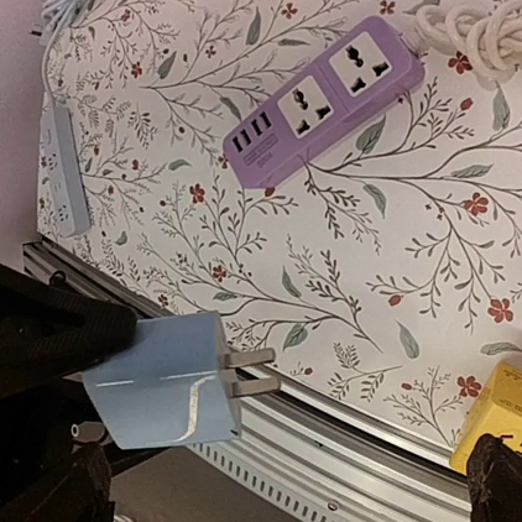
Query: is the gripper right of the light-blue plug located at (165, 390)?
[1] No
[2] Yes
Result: 2
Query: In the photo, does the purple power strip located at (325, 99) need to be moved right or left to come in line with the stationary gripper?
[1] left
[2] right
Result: 1
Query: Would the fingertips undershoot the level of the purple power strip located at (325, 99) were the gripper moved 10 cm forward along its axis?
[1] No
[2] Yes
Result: 2
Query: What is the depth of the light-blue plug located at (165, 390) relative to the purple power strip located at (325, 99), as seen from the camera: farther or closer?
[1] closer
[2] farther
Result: 1
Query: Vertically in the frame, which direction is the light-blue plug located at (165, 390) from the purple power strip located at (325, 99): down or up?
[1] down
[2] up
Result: 1
